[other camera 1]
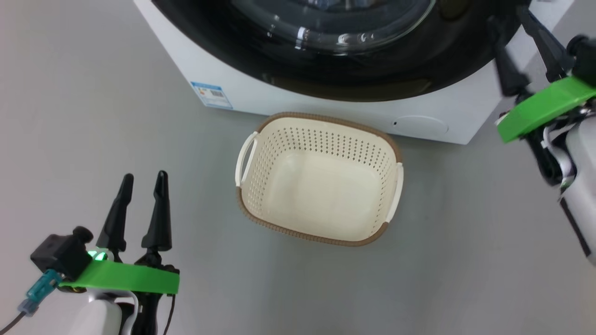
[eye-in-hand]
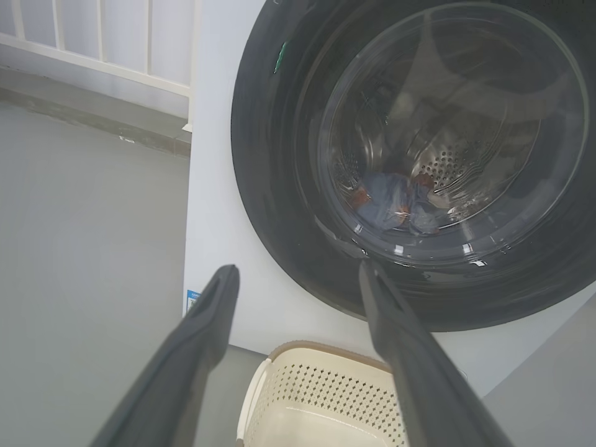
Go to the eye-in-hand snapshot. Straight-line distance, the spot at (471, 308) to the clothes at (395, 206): 18 cm.
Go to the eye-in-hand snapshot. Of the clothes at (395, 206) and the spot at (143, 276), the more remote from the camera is the spot at (143, 276).
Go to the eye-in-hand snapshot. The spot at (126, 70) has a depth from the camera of 116 cm.
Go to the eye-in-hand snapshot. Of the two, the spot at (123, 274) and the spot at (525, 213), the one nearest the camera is the spot at (525, 213).
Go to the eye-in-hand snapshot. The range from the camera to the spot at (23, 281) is 61 cm.
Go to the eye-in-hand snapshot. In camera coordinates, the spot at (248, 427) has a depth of 36 cm.
